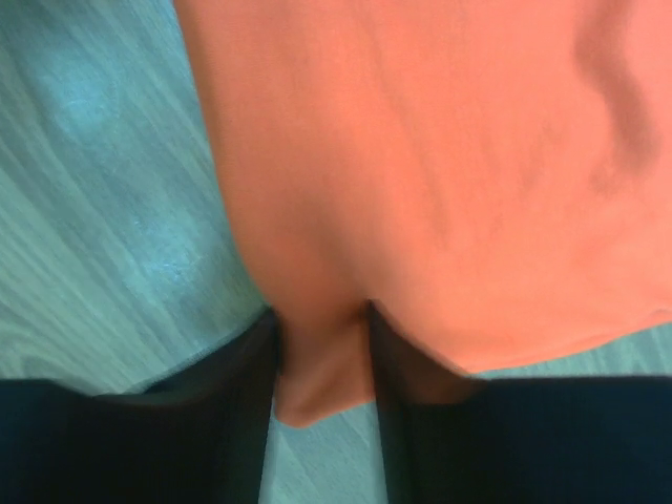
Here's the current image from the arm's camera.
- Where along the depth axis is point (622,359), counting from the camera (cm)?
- 18.9cm
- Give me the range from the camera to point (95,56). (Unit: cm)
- 12.0cm
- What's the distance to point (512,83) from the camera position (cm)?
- 12.6cm
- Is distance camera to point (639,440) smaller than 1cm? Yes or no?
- No
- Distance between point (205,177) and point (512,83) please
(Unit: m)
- 0.102m
